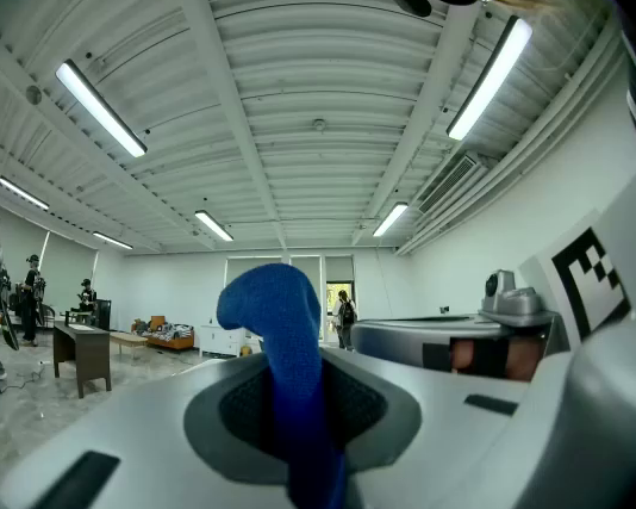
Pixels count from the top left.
<question>in the picture how much farther away the spot at (406, 224) is than the cloth at (281, 336)
Reply in plain English.</question>
<answer>Roughly 379 centimetres farther from the camera.</answer>
<question>Please estimate how far the cloth at (281, 336) lies from the spot at (405, 293). Reply in plain English.</question>
<answer>Best guess: 505 centimetres.</answer>
<question>I want to know how far the spot at (362, 228) is from the spot at (362, 315). Reply in plain English.</question>
<answer>~219 centimetres</answer>
<question>Looking at this photo, what's the depth of the spot at (323, 184)? Reply in plain English.</question>
<answer>I'd estimate 262 centimetres.</answer>
